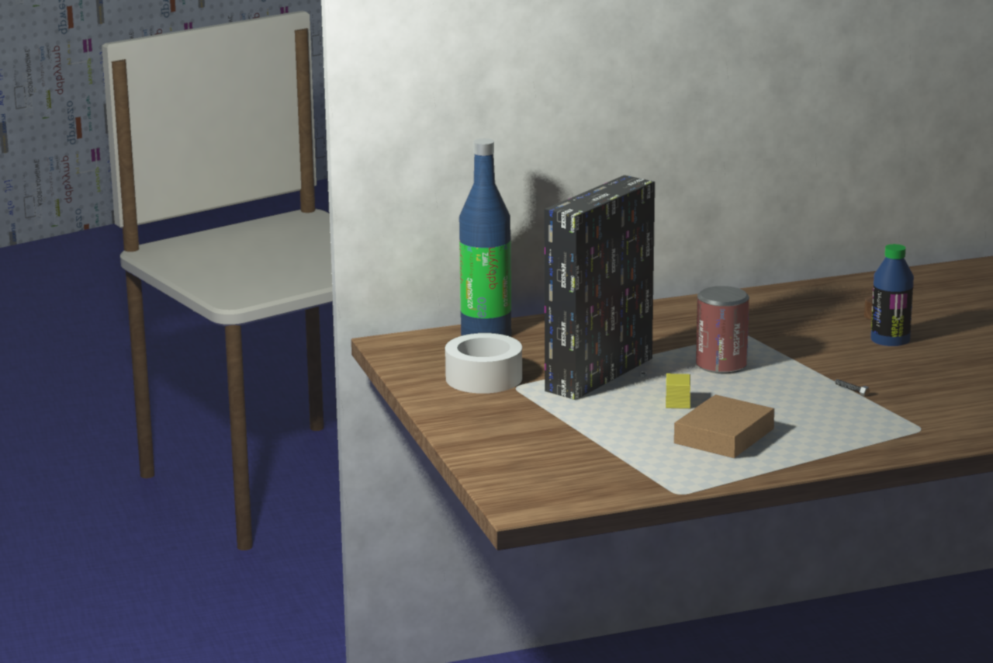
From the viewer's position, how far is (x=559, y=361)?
10.633 ft

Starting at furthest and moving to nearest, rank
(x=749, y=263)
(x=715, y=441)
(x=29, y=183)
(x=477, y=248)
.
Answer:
(x=29, y=183) > (x=749, y=263) > (x=477, y=248) > (x=715, y=441)

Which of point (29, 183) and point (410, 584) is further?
point (29, 183)

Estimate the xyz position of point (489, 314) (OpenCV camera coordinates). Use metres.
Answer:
(-0.010, -0.025, 3.435)

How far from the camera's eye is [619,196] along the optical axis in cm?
322.3

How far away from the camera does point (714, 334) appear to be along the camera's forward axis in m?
3.308

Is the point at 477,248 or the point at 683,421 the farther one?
the point at 477,248

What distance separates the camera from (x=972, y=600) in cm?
396.0

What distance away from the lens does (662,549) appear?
383.7 centimetres

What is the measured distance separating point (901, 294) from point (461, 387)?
66.7cm

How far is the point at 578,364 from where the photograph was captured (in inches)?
127.18

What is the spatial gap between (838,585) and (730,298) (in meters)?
0.867

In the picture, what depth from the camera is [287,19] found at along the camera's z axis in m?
4.347

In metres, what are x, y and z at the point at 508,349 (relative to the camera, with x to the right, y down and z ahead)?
(0.017, 0.026, 3.322)

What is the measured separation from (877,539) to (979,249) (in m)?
0.530

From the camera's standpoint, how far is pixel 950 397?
3.244m

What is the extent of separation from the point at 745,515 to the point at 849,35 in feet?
2.682
